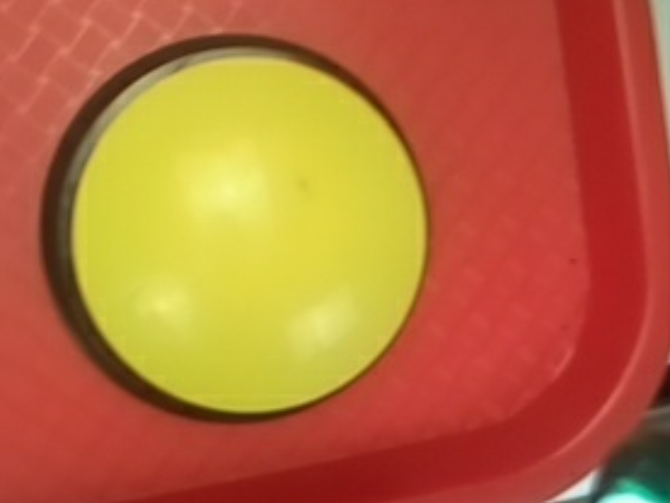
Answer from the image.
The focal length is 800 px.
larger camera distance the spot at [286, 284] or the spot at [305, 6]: the spot at [305, 6]
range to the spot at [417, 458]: 19.9 centimeters
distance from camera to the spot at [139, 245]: 14.6 centimeters
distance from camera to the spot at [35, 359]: 17.7 centimeters
